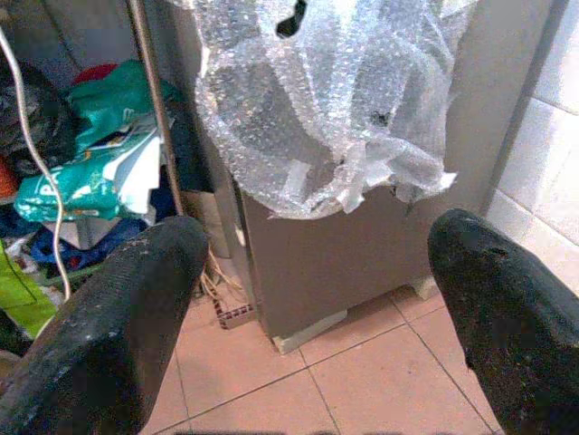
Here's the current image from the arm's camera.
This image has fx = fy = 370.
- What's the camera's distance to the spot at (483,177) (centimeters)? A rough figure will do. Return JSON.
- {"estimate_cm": 78}
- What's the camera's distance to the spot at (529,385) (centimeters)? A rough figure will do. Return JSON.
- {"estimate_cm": 6}
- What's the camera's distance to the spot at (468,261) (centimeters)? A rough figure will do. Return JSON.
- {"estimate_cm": 8}
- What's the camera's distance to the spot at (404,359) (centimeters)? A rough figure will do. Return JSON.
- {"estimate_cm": 86}
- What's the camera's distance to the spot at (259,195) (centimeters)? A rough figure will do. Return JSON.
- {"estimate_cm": 50}
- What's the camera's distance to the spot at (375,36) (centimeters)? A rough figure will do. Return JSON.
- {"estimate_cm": 40}
